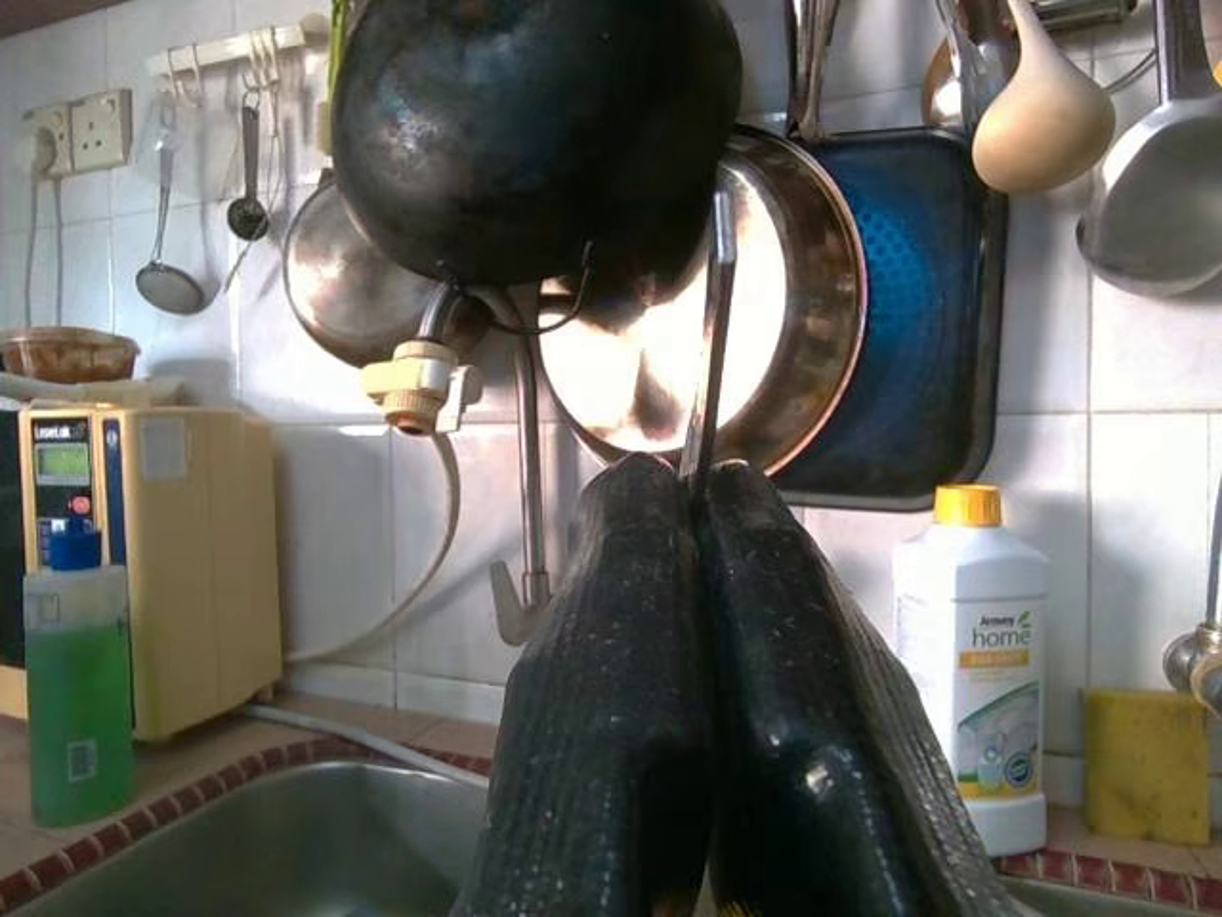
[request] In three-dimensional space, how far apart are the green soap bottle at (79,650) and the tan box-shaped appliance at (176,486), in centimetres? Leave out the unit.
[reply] 15.5
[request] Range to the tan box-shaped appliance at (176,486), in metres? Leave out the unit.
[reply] 0.634
